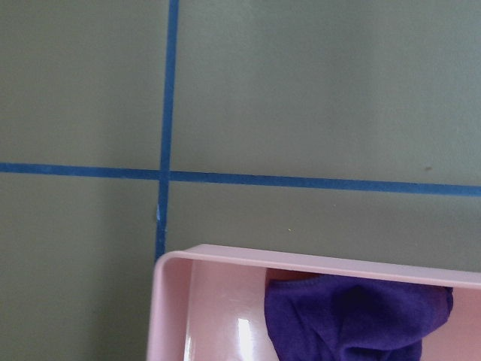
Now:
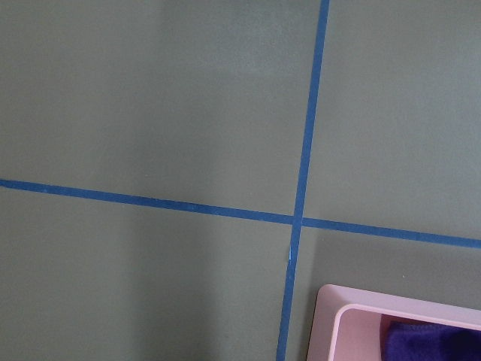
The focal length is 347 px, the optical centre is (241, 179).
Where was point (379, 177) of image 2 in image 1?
[254, 119]
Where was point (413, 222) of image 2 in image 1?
[296, 166]
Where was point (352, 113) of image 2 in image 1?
[218, 48]
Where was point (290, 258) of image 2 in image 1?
[159, 218]
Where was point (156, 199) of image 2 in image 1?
[7, 164]
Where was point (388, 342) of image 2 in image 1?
[268, 304]
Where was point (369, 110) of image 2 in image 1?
[237, 43]
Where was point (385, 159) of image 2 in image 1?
[259, 98]
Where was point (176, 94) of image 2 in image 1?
[22, 46]
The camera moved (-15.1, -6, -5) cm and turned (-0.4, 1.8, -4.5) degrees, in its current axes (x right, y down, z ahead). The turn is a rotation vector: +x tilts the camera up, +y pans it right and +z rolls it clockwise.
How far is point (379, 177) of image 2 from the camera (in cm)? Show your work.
Match in image 1: (254, 119)
Lens distortion: small
Without the rotation = (254, 119) rotated by (0.4, -1.8, 4.5) degrees = (248, 117)
Parallax in x = 248 - 379 = -131 px
Pixels from centre = 248 - 241 = 7 px
Depth = (focal length × move right - pixels from centre × move ahead) / parallax = (347 × (-15.1) - 7 × (-5)) / (-131) = (-5239.7 - (-35)) / (-131) = -5204.7 / (-131) = 39.7 cm
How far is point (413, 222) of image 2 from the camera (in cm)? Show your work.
Match in image 1: (296, 166)
Lens distortion: small
Without the rotation = (296, 166) rotated by (0.4, -1.8, 4.5) degrees = (286, 168)
Parallax in x = 286 - 413 = -127 px
Pixels from centre = 286 - 241 = 45 px
Depth = (focal length × move right - pixels from centre × move ahead) / parallax = (347 × (-15.1) - 45 × (-5)) / (-127) = (-5239.7 - (-225)) / (-127) = -5014.7 / (-127) = 39.5 cm
